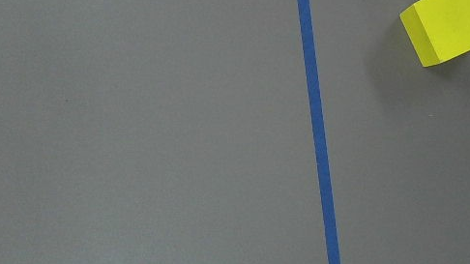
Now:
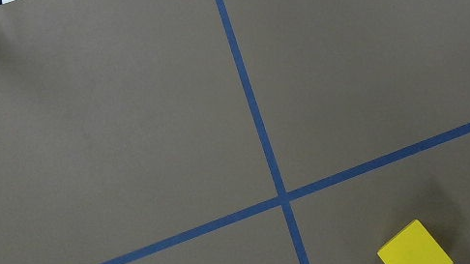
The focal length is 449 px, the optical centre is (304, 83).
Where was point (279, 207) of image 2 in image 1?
out of view
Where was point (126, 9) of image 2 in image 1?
out of view
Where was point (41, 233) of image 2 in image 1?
out of view
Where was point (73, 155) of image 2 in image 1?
out of view
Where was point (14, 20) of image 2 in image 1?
out of view
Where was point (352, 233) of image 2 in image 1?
out of view
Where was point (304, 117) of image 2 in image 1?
out of view
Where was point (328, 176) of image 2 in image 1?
out of view
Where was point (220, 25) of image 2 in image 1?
out of view
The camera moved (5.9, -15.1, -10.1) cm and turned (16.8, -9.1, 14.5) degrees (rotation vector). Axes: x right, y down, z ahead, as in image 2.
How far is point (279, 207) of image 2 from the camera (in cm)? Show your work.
In image 1: out of view, so can't triangulate
Estimated depth ≈ 50.6 cm
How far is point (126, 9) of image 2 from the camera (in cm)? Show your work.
In image 1: out of view, so can't triangulate
Estimated depth ≈ 62.1 cm
